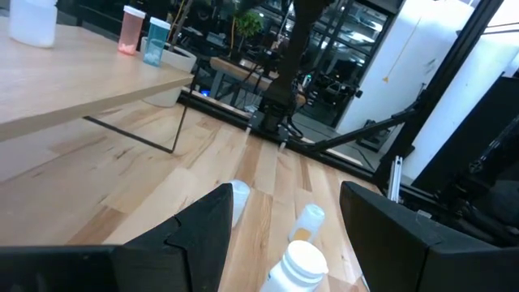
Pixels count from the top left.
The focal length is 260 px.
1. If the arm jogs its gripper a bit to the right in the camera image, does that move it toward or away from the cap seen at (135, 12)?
away from
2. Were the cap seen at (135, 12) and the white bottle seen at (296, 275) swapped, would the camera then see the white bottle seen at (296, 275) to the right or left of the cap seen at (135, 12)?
left
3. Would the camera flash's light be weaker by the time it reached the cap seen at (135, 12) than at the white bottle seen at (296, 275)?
yes
